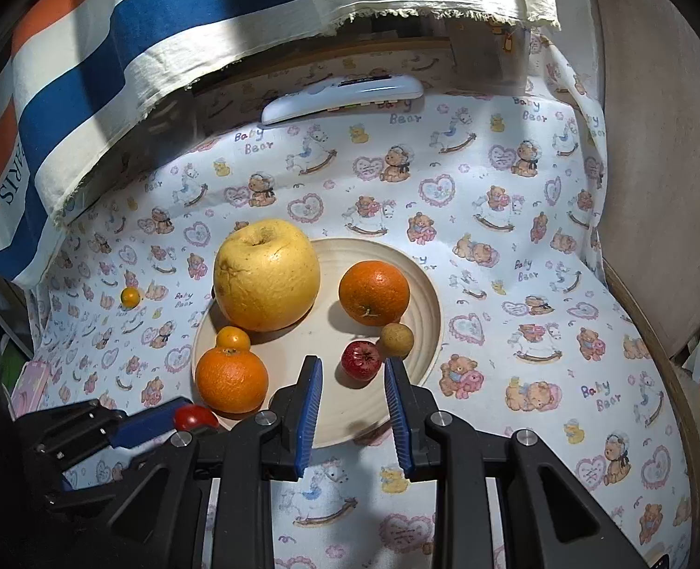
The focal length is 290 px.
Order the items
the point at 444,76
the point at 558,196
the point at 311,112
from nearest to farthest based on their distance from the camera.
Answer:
the point at 311,112 < the point at 558,196 < the point at 444,76

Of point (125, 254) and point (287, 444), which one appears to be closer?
point (287, 444)

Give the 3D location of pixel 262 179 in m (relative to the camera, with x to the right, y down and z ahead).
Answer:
(-0.084, -0.100, 0.251)

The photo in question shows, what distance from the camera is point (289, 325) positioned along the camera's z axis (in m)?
0.229

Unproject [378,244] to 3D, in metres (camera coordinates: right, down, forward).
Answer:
(0.026, -0.036, 0.254)

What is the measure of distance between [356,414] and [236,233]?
16.0 cm

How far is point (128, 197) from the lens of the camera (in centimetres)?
24.8

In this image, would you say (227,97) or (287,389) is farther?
(227,97)

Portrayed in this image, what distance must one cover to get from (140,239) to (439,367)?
364mm

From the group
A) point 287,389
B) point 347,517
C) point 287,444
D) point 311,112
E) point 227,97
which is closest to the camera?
point 287,444

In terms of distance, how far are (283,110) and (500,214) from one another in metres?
0.222

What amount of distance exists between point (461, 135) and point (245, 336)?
256 mm

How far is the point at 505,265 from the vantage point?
258 millimetres

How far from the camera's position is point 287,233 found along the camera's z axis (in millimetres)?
209

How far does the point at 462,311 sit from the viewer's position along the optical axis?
0.217 metres

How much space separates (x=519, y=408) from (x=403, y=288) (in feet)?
0.389

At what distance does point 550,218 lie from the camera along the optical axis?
0.798 feet

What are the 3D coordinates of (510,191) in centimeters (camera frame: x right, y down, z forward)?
(15.5, -9.1, 23.4)

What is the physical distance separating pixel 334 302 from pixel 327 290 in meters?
0.016

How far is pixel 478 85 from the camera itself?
0.680 feet

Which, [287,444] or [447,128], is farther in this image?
[447,128]

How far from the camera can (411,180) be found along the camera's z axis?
25.8cm

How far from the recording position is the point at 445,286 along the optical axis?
0.793 ft
